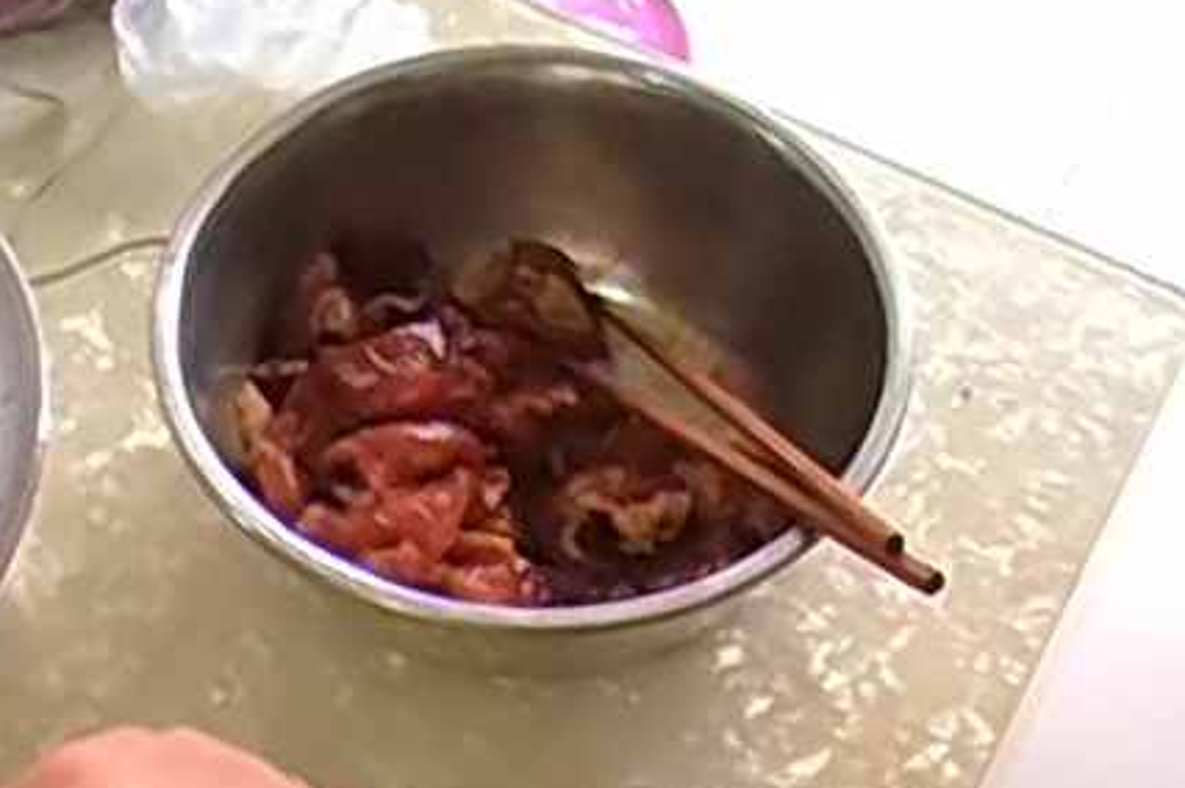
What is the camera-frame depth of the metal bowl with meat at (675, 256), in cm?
62.9
